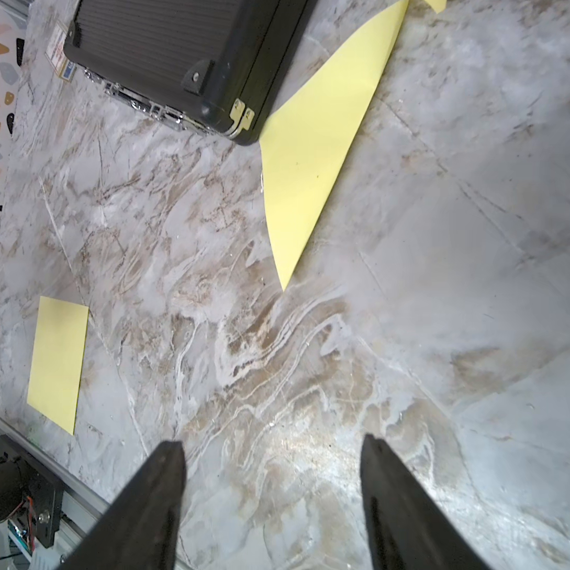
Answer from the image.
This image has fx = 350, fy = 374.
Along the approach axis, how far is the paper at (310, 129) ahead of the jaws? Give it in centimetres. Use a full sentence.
Along where the gripper points, the separation between its tips and the paper at (310, 129) is 21.3cm.
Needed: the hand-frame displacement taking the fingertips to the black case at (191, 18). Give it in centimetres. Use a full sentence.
Seen from the gripper's frame, the fingertips reach the black case at (191, 18) by moving 6.7cm to the left, 12.1cm up and 26.2cm forward.
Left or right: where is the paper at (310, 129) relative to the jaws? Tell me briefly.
The paper at (310, 129) lies to the gripper's right.
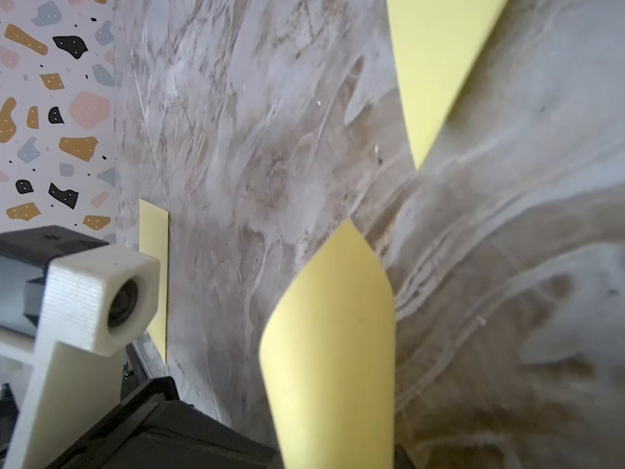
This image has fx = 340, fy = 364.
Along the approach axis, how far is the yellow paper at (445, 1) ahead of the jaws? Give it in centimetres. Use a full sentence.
Along where the gripper points, the separation between its tips and the yellow paper at (445, 1) is 3.3cm.
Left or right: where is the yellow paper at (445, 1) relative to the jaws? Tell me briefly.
The yellow paper at (445, 1) lies to the gripper's right.
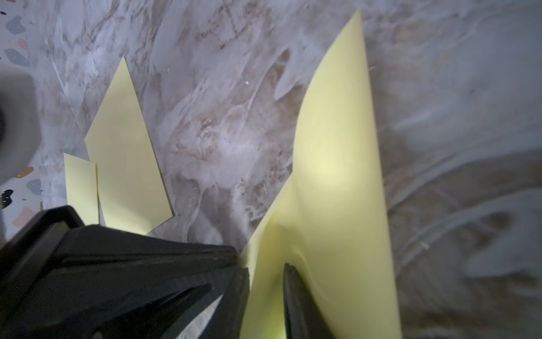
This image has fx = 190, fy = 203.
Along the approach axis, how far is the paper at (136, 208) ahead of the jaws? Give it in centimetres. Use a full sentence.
Along where the gripper points, the separation between its tips and the paper at (136, 208) is 8.3cm.
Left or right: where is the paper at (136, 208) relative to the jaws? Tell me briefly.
The paper at (136, 208) lies to the gripper's left.
